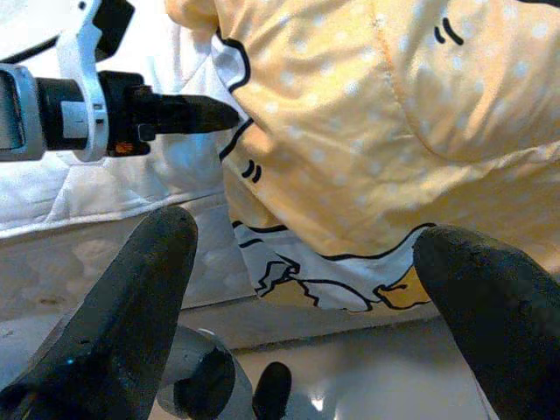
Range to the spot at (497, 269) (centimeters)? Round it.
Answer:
7 cm
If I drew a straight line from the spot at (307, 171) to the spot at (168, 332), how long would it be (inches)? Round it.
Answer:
9 in
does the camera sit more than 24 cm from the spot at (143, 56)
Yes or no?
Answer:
Yes
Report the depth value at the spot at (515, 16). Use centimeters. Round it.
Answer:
26 cm
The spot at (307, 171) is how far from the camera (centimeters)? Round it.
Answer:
30 cm
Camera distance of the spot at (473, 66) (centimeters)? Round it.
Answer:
25 cm
